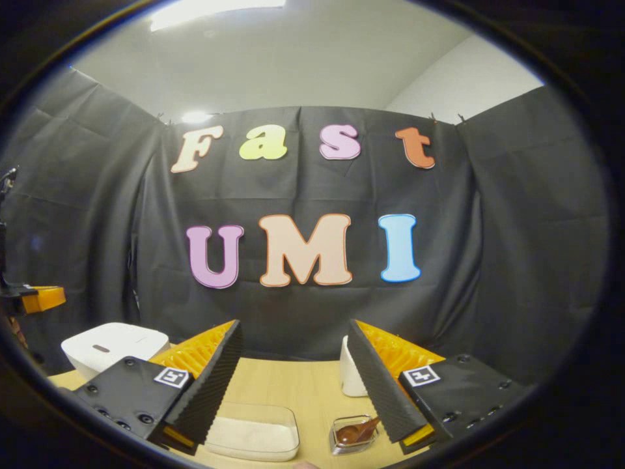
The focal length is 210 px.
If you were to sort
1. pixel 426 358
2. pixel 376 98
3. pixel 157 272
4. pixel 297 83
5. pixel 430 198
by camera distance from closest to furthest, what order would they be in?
pixel 426 358
pixel 157 272
pixel 430 198
pixel 297 83
pixel 376 98

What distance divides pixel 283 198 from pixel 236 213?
21.9cm

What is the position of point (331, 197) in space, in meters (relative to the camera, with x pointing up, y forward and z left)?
(0.183, 0.910, -0.083)

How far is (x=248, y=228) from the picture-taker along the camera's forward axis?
0.870m

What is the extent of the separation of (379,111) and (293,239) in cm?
101.8

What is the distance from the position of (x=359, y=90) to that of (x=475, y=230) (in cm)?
264.0

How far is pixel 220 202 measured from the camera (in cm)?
88.7

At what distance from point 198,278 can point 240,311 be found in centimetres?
25.6

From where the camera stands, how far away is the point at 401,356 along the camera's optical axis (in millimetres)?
91

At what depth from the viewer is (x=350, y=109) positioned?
1032 millimetres

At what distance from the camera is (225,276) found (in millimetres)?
835

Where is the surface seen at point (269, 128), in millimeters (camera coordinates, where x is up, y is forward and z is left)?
(640, 970, 215)

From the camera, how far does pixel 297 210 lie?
2.925ft

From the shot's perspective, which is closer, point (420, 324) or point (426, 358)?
point (426, 358)

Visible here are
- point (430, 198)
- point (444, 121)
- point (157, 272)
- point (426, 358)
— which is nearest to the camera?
point (426, 358)

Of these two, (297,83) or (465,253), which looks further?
(297,83)

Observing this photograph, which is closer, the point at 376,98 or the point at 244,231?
the point at 244,231

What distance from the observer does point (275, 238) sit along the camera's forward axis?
0.862 metres

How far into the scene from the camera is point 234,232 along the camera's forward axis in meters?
0.864

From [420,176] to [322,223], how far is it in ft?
1.968

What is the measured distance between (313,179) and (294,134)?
316 mm

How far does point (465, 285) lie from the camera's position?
0.797m

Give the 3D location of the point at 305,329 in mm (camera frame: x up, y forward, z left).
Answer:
(-459, 811, 26)
